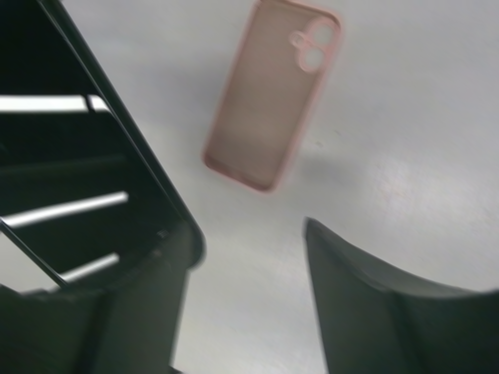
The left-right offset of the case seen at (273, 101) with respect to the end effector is 2.0 cm to the right.
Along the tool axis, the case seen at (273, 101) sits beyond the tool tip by 13.5 cm.
